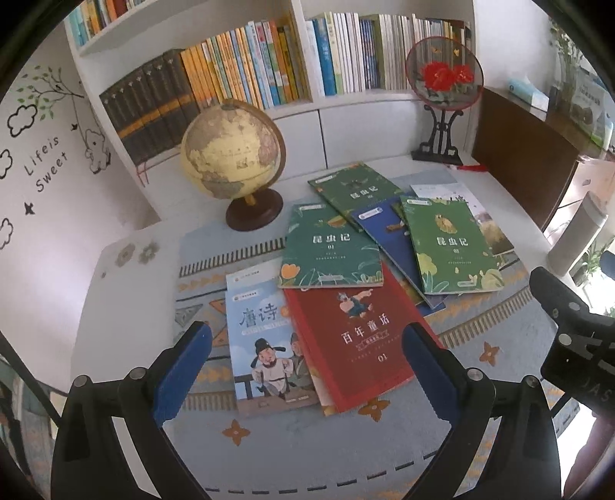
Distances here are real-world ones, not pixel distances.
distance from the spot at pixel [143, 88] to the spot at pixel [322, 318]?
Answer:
712 millimetres
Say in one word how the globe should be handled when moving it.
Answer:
Gently
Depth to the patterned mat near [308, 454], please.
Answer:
234 millimetres
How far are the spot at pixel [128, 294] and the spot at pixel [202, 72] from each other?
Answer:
611 millimetres
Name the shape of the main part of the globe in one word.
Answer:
Sphere
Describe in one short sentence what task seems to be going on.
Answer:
The gripper seems to be tidying up the books spread over the desk.
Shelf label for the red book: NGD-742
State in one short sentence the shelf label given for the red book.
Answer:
The shelf label for the red book is NGD-742.
